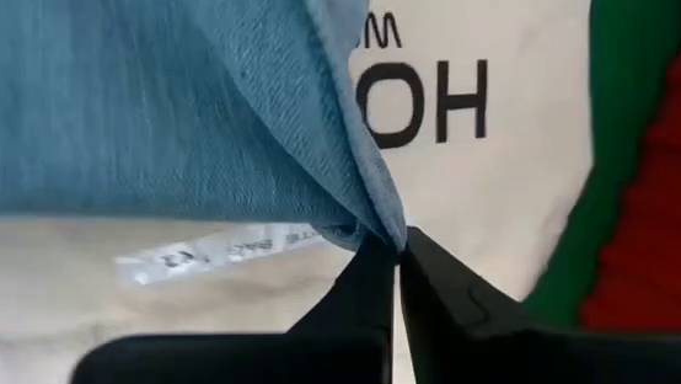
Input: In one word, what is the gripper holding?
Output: Fabric
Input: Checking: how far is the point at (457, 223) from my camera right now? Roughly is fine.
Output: 17 cm
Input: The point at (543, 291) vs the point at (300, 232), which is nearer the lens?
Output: The point at (300, 232)
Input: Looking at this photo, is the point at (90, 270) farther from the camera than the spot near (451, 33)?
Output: No
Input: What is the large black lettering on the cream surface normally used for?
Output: Conveying written information
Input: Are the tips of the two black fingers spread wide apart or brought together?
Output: The tips are brought together.
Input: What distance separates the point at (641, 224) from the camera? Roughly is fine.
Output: 20 cm
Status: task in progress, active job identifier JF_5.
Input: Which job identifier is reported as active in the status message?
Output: JF_5
